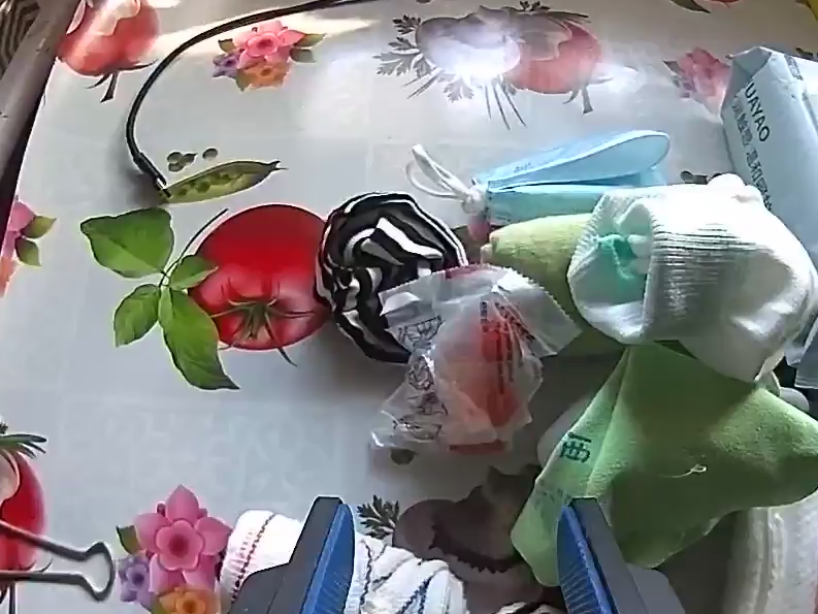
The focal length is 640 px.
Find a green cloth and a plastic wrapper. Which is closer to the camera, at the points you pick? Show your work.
Green cloth: at (680, 447), depth ≈ 17.6 cm
Plastic wrapper: at (480, 330), depth ≈ 20.4 cm
Depths: 17.6 < 20.4
Answer: green cloth
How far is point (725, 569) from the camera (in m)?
0.225
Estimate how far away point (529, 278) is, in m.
0.205
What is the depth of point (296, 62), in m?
0.299
